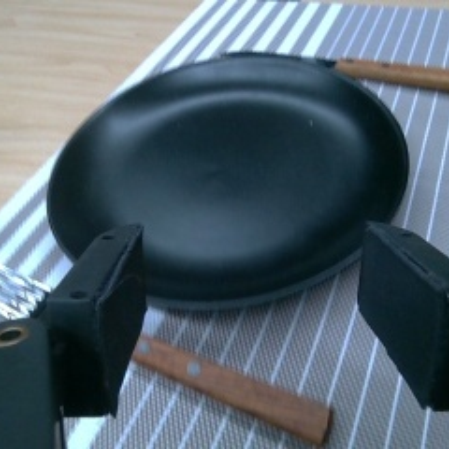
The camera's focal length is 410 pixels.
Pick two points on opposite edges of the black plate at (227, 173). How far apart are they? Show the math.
Actual size ≈ 20.5 cm
Edge pixels: (50, 213), (406, 153)
Size in pixels = √((406 − 50)² + (213 − 153)²) = 361 px
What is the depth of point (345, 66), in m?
0.317
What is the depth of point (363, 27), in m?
0.367
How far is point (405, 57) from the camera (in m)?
0.329
